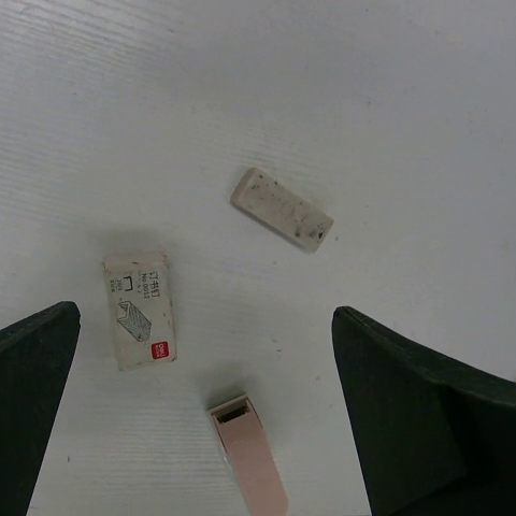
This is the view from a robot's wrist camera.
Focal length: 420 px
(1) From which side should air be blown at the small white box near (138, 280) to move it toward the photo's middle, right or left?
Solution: left
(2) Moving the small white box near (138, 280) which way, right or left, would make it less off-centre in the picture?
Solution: right
